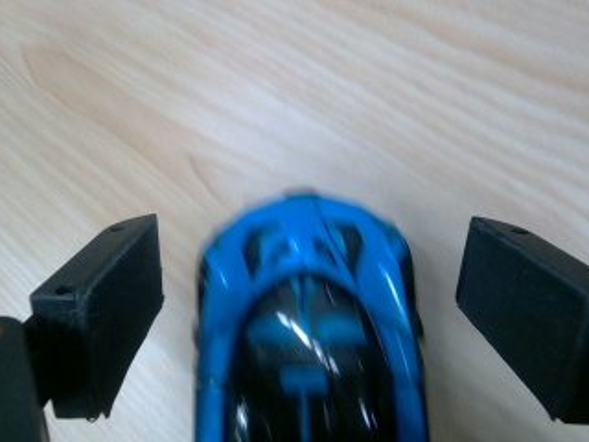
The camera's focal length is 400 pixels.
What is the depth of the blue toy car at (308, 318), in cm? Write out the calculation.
True size: about 6.2 cm
Opposite edges: (201, 318), (416, 318)
Apparent size = 416 - 201 = 215 px
Depth = focal length * true size / apparent size = 400 * 6.2 / 215 = 11.5 cm
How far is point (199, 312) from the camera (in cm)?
12.2
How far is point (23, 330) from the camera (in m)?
0.063
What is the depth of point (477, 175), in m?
0.151
